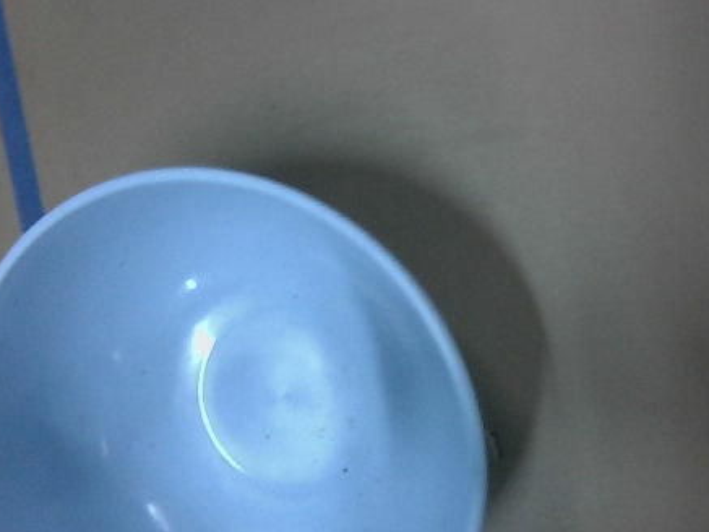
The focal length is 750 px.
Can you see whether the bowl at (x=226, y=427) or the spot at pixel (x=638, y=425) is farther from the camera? Between the bowl at (x=226, y=427) and the spot at pixel (x=638, y=425), the object deeper in the scene is the bowl at (x=226, y=427).
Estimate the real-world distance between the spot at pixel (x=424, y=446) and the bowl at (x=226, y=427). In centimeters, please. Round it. The vector from the spot at pixel (x=424, y=446) to the bowl at (x=226, y=427) has a length of 6 cm.
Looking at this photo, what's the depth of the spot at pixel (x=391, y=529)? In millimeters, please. In camera coordinates, the spot at pixel (x=391, y=529) has a depth of 205 mm.
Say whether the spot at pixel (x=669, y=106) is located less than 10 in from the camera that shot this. Yes.
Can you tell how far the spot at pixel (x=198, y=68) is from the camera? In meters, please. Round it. The distance from the camera to the spot at pixel (x=198, y=68) is 0.22 m.
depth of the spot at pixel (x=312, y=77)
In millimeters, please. The z-distance from the camera to the spot at pixel (x=312, y=77) is 214 mm.
